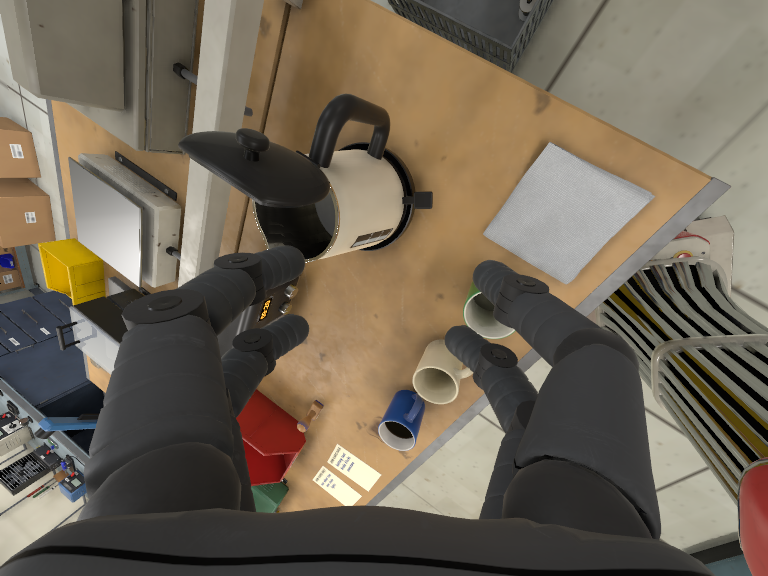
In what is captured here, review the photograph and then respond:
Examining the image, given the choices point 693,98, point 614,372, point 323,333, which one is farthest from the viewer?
point 693,98

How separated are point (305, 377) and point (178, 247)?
0.485 m

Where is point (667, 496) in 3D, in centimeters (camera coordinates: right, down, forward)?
(146.3, 107.6, 142.7)

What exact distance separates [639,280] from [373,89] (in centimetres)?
101.0

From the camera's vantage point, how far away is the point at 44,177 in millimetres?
2436

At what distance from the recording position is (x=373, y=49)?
417mm

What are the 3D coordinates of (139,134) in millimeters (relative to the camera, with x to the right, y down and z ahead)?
(-461, -290, 522)

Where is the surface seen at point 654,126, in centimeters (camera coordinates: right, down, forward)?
(95.2, -56.8, 97.3)

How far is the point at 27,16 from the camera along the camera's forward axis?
35.9cm

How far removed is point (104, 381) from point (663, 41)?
2511 mm

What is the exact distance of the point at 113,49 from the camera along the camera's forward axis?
0.441 m

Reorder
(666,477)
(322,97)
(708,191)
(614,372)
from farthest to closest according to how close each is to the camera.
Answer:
1. (666,477)
2. (322,97)
3. (708,191)
4. (614,372)

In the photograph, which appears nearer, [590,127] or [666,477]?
[590,127]

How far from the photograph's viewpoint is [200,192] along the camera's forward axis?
1.582 feet

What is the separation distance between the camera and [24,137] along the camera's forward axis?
2252mm

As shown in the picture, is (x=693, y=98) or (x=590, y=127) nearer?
(x=590, y=127)

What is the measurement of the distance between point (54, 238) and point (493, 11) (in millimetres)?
4066

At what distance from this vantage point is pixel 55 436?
1.906 metres

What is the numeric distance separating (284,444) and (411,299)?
0.561 metres

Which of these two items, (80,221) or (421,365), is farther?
(80,221)

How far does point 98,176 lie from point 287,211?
608 mm

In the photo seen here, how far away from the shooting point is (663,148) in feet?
3.229

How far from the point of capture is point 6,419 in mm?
2035
